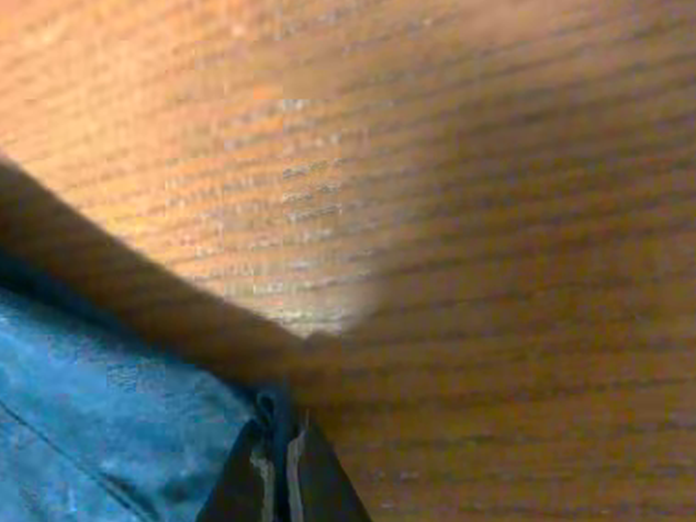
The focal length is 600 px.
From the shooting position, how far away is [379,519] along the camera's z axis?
3.94 inches

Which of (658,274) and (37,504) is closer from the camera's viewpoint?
(658,274)

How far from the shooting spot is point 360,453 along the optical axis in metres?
0.10

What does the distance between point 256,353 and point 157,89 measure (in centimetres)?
5.2

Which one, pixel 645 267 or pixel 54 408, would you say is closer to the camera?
pixel 645 267

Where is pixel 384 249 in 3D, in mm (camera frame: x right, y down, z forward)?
(6, -2, 97)

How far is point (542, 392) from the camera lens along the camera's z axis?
0.09 metres

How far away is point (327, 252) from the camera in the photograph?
0.326 feet

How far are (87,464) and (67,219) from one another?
50mm

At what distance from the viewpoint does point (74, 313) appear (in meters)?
0.12

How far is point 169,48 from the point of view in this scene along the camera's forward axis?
0.10 m

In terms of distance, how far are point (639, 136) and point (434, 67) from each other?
0.03 m

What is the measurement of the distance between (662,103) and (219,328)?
0.08 metres

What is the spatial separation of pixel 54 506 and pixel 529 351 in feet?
0.33

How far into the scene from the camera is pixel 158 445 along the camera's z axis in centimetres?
11.0

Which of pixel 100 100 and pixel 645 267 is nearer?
pixel 645 267

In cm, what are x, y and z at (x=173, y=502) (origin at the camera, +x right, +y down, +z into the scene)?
(-3.3, 4.6, 11.0)

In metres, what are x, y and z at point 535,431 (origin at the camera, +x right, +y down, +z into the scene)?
(0.027, 0.025, 0.092)

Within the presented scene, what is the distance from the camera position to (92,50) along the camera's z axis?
11.0 cm

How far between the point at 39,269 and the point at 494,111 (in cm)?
9.3

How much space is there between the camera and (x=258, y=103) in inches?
3.99
